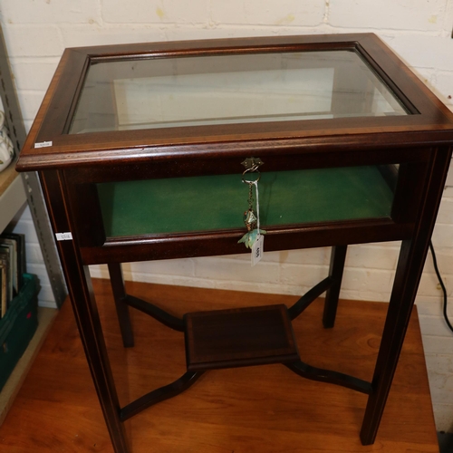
The longest measurement of the small square shelf is around 0.2 metres.
The longest measurement of the glass top panel is around 0.5 metres.
Measured in 3D, the distance from the glass top panel near [229, 91] to the key tag near [252, 213] is 0.2 metres.
